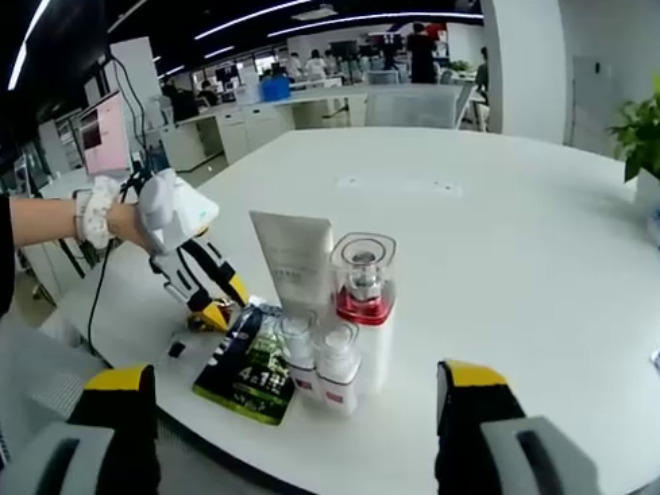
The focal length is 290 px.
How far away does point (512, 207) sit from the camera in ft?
1.61

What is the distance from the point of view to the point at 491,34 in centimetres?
171.4

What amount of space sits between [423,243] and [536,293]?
0.20m

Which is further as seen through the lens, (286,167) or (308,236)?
(286,167)

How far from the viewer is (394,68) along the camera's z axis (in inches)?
115.20

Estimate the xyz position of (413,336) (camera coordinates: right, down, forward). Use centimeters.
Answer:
(9.6, 10.0, 30.1)

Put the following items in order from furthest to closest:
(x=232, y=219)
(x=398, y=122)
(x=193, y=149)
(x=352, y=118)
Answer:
1. (x=193, y=149)
2. (x=352, y=118)
3. (x=398, y=122)
4. (x=232, y=219)

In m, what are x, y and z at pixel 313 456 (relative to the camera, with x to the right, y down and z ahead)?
(-0.008, 0.187, 0.202)

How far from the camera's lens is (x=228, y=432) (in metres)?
0.22

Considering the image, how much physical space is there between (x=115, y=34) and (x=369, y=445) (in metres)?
5.36

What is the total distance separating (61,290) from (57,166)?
3.63 meters

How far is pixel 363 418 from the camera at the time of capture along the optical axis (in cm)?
23.0

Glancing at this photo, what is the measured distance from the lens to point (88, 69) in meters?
0.35

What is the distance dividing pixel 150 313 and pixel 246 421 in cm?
24.9

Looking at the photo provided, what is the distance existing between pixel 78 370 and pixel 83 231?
0.781ft

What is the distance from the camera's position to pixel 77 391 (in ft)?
0.79

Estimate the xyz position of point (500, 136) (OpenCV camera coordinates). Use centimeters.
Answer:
(66.3, -41.0, 88.3)

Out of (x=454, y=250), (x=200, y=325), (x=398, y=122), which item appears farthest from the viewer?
(x=398, y=122)

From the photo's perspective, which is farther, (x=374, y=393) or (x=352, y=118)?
(x=352, y=118)

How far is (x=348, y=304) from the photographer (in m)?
0.18

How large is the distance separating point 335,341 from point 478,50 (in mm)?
5330

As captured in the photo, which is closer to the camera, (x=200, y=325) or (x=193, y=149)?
(x=200, y=325)

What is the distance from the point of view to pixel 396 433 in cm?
21.3
